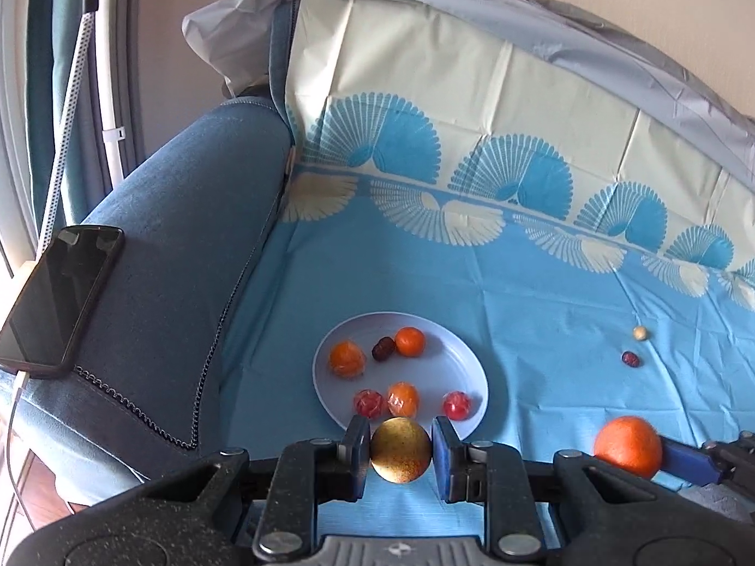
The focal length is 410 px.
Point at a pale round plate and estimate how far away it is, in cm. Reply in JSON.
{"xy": [464, 361], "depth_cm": 48.3}
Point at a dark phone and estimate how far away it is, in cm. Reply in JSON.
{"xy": [60, 298], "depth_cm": 22.8}
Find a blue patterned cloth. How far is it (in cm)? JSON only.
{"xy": [551, 312], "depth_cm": 61.2}
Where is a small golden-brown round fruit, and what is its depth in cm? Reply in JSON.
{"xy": [401, 457], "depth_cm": 12.9}
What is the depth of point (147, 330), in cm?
27.7
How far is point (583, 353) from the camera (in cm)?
55.7
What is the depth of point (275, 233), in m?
0.614
